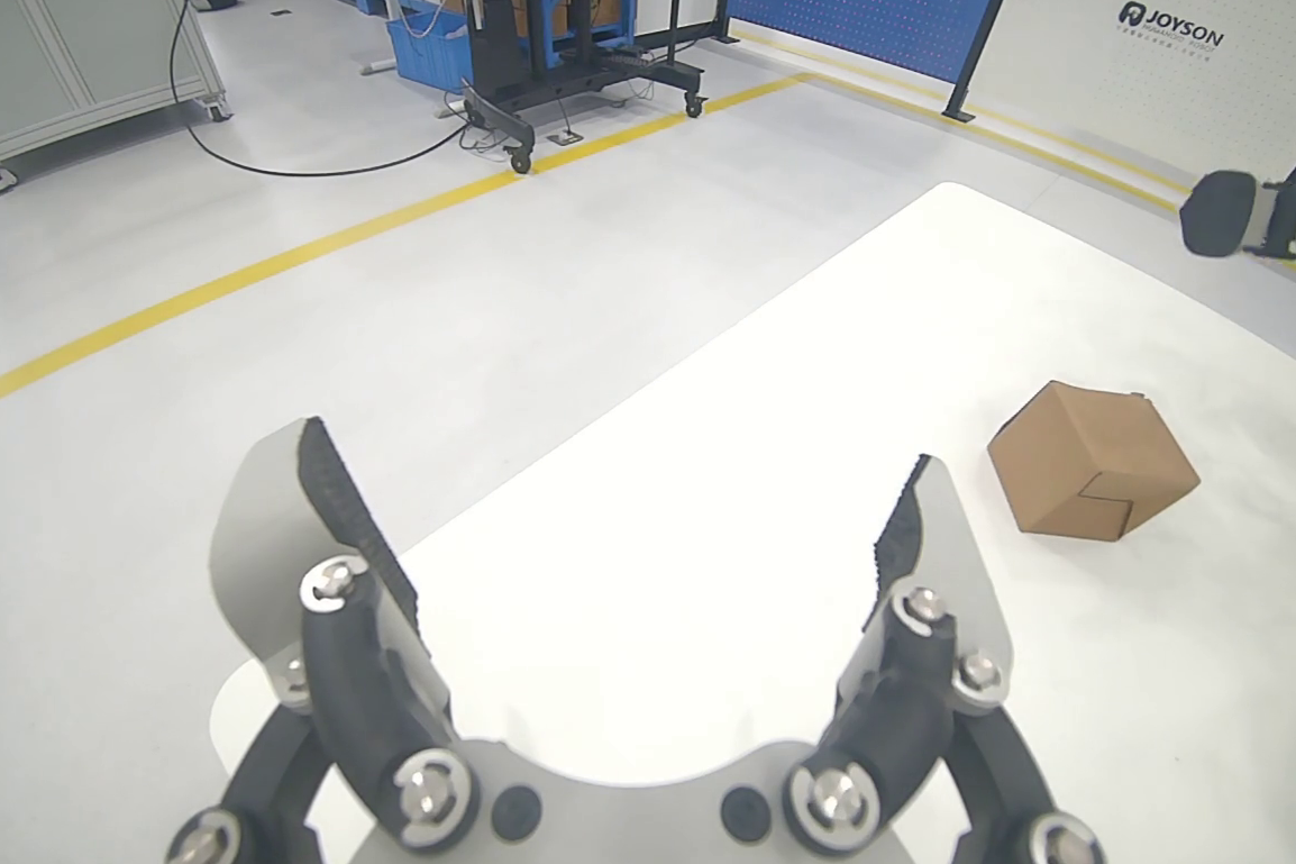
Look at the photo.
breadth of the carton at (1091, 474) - 4.7 in
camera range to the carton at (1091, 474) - 13.2 in
